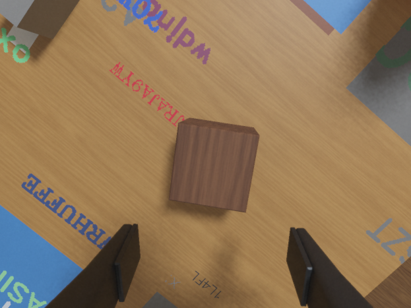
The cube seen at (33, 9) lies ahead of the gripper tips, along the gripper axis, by 71mm.
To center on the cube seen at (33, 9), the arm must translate left.
